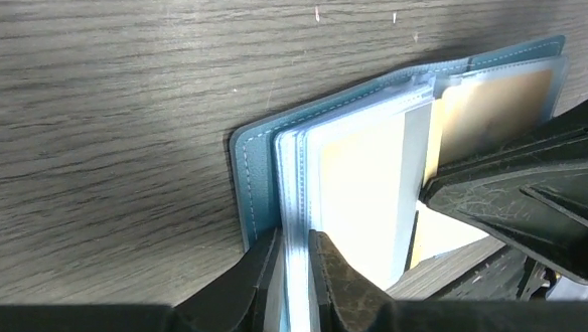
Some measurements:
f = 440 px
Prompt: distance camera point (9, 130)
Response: 9.0 cm

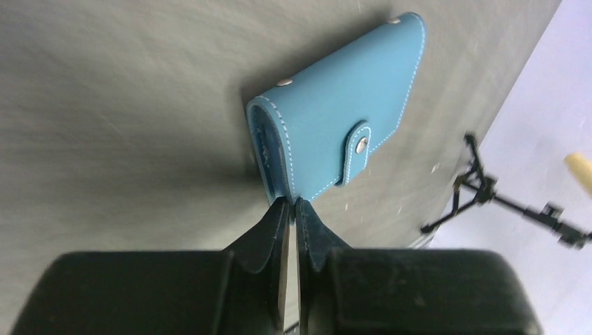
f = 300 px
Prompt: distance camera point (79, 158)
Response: 8.4 cm

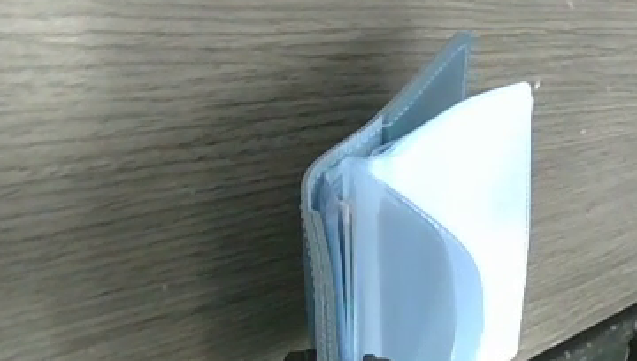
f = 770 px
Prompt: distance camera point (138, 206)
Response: 18.3 cm

